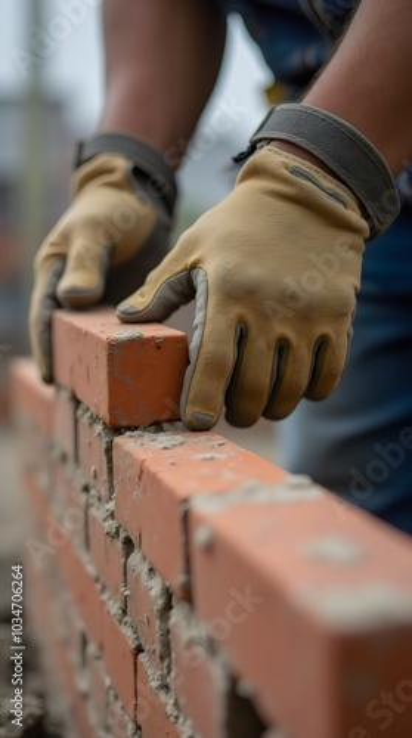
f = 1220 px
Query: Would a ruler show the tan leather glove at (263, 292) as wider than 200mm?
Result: no
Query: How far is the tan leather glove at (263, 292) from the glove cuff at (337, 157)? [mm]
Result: 96mm
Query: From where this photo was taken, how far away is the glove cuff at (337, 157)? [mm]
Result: 746mm
